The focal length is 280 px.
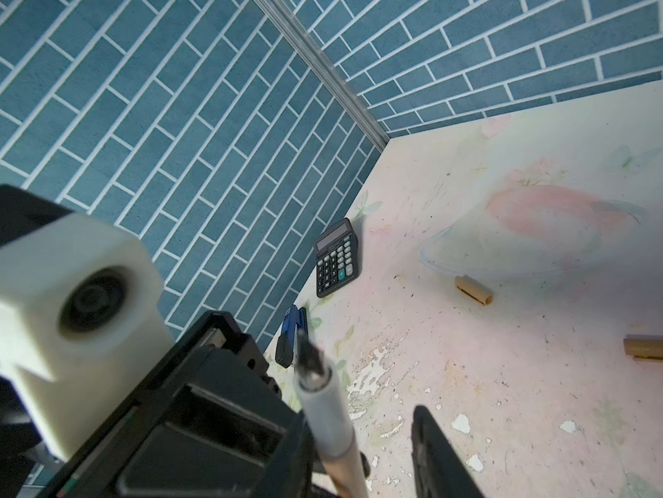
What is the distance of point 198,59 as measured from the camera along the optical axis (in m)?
0.59

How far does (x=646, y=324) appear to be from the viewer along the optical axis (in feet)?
0.72

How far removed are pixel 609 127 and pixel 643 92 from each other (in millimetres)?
52

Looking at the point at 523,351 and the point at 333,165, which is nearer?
the point at 523,351

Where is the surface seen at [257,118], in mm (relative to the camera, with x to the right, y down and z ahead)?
(-162, -271, 658)

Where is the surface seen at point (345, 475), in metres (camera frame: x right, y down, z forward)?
(0.004, 0.063, 0.080)

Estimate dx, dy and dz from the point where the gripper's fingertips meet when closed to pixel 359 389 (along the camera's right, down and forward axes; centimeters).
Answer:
(3.6, 14.9, 33.0)

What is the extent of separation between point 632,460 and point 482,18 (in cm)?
50.9

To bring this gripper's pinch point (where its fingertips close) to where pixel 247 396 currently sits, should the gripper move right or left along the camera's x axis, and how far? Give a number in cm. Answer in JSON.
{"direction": "left", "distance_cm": 3.9}

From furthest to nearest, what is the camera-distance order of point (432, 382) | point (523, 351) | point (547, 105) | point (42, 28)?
point (42, 28), point (547, 105), point (432, 382), point (523, 351)

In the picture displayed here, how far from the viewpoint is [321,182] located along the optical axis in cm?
75.4

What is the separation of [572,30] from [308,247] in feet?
2.03

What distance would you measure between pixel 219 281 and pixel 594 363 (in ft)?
2.19

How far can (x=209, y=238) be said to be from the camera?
25.64 inches

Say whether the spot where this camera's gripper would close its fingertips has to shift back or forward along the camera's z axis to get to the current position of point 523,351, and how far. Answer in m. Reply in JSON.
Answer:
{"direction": "forward", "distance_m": 0.190}

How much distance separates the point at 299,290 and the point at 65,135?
1.714ft

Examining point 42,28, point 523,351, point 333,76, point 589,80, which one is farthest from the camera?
point 333,76

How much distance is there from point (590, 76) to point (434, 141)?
0.27m

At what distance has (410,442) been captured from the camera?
0.32 m

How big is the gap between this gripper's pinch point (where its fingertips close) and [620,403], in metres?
0.27

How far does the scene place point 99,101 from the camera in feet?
1.77

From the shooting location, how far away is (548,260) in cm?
30.9

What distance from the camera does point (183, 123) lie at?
59.9 cm

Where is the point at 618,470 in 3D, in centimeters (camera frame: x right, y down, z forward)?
(22.6, 16.4, 19.2)

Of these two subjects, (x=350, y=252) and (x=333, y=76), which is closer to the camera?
(x=350, y=252)

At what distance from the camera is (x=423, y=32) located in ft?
1.55

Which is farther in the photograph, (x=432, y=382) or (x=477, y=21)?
(x=477, y=21)
